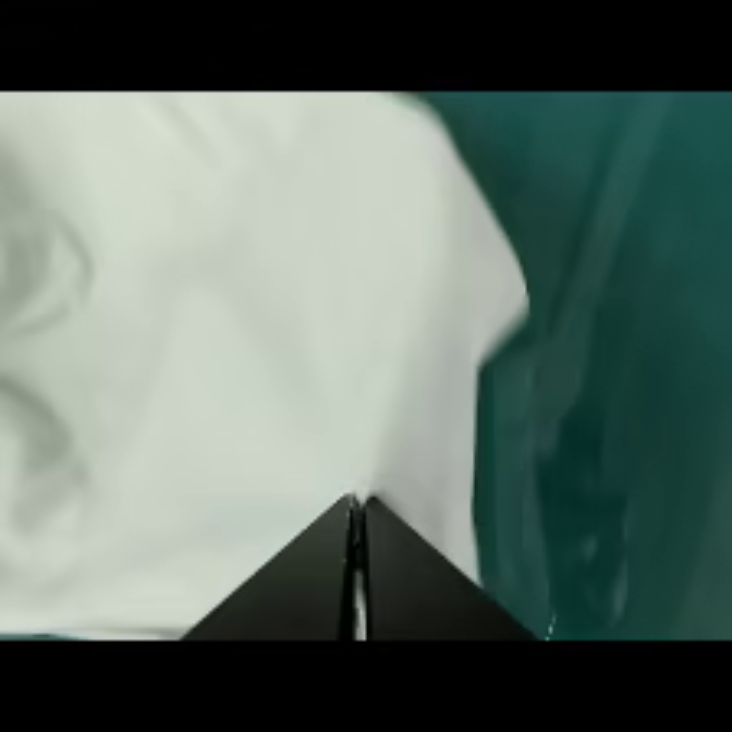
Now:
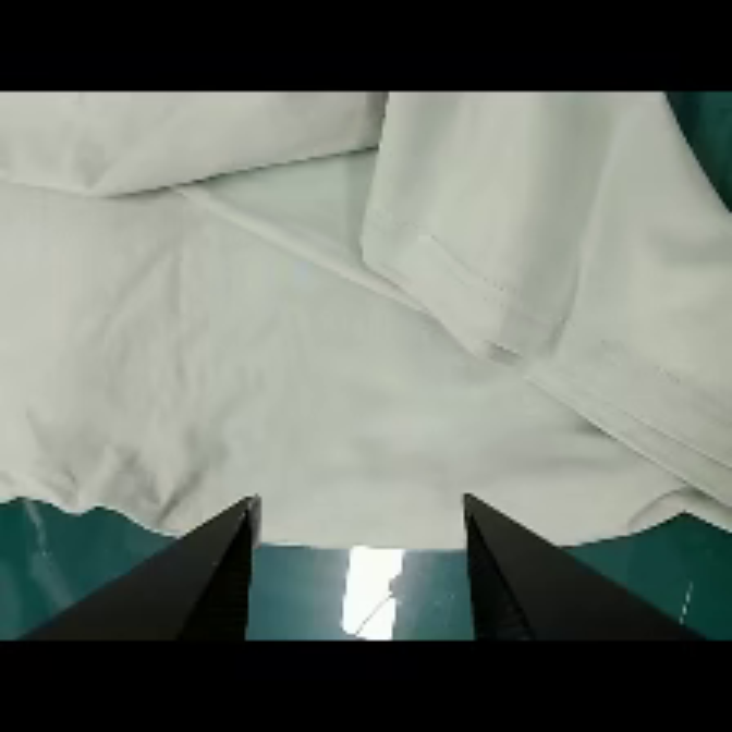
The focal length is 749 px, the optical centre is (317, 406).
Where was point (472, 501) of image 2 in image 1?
on the gripper
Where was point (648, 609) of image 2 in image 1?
on the gripper
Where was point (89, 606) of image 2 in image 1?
on the gripper
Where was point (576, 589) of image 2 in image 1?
on the gripper
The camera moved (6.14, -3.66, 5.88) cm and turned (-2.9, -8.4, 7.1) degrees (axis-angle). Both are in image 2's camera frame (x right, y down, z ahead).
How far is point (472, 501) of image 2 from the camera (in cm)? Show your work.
Match in image 1: it moves with the camera, so can't triangulate
Estimated depth ≈ 16.3 cm
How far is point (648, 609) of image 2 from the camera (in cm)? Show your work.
Match in image 1: it moves with the camera, so can't triangulate
Estimated depth ≈ 11.1 cm
